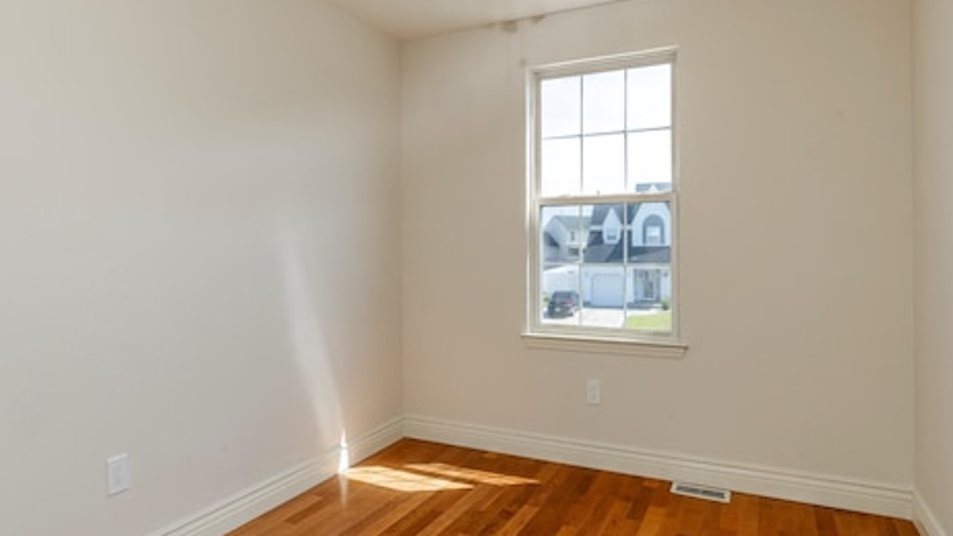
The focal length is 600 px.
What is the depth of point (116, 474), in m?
2.201
